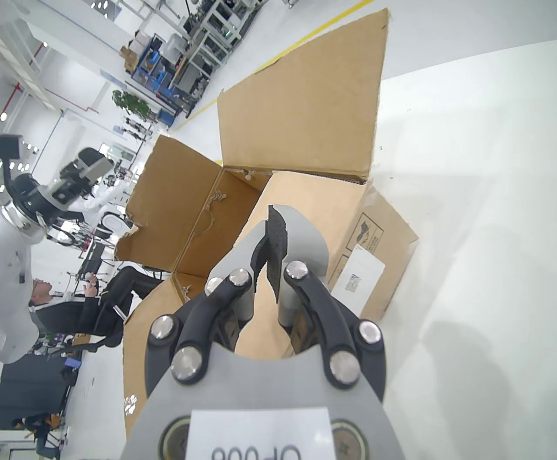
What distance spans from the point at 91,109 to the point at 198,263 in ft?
23.960

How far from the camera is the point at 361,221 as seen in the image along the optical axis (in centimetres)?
16.6

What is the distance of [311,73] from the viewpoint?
18.9 centimetres

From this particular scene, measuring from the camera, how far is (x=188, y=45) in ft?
13.847

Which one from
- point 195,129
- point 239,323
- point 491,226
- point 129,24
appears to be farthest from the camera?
point 129,24

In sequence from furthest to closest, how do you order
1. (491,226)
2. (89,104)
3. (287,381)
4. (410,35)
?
(89,104) → (410,35) → (491,226) → (287,381)

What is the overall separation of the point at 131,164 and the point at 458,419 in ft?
22.925

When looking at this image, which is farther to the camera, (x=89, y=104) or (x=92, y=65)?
(x=89, y=104)

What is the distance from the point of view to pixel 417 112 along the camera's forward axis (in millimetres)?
315

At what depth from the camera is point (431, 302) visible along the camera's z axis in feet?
0.748

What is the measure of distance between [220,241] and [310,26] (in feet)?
8.774

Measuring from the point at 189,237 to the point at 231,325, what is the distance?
394 millimetres

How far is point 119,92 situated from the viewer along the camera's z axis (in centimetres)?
498.0

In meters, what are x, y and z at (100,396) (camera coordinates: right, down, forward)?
(-2.282, 2.327, 2.545)

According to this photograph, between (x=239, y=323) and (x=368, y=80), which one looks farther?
(x=368, y=80)

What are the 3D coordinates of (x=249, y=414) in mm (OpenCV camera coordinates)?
(-5, 46, 47)

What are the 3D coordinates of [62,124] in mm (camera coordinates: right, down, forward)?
(-5338, -2485, 4953)

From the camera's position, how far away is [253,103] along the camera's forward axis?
0.867 feet

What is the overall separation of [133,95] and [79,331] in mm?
5634

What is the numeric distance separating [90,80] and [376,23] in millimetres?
7602

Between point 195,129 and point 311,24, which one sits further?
point 195,129

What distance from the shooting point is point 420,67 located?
1000mm

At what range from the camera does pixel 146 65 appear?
14.945 ft
